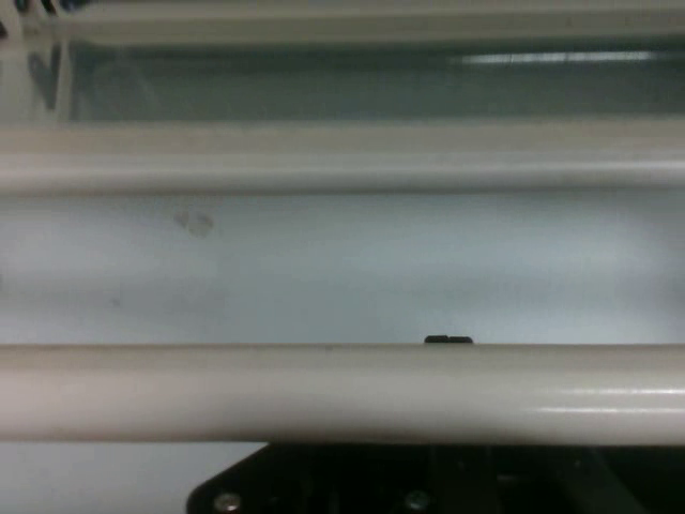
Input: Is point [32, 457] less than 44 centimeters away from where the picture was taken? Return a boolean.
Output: true
